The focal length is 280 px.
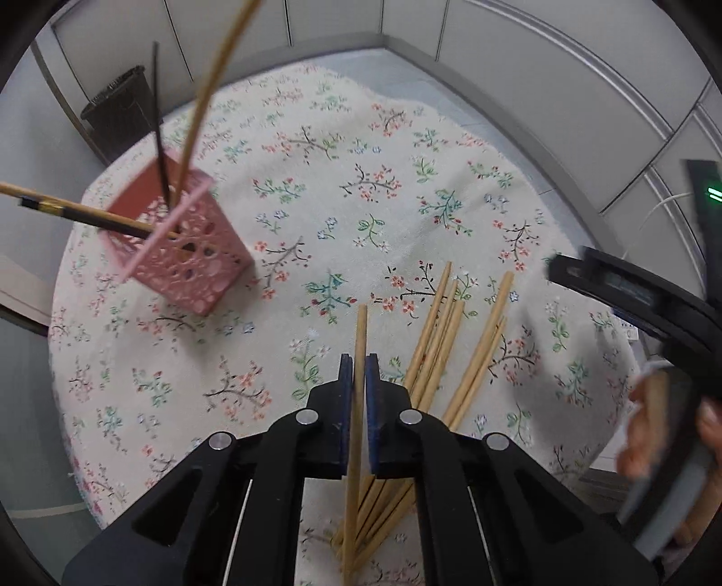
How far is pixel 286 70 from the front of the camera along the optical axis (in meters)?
0.325

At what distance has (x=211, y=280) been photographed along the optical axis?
0.603 feet

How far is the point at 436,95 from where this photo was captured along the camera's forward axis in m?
0.747

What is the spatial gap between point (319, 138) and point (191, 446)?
0.318 meters

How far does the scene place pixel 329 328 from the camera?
7.94 inches

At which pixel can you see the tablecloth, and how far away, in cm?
(343,149), 26.4 cm

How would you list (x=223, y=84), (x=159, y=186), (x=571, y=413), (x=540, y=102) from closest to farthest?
(x=159, y=186) < (x=571, y=413) < (x=540, y=102) < (x=223, y=84)

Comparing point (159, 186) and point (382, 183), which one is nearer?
point (159, 186)

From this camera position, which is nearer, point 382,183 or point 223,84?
point 382,183

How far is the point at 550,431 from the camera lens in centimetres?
17.2

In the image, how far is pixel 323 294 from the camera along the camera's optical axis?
0.211 m

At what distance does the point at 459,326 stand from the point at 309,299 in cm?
11.7

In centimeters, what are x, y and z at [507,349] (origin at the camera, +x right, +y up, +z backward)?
(11.8, -4.3, -19.9)

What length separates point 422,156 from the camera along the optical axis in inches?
10.43

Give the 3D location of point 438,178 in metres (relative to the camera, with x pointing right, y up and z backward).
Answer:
(0.077, 0.116, -0.251)

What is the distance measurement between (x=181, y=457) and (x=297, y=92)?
43.5cm

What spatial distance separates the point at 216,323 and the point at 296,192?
0.139m

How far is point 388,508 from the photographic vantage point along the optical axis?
151 mm
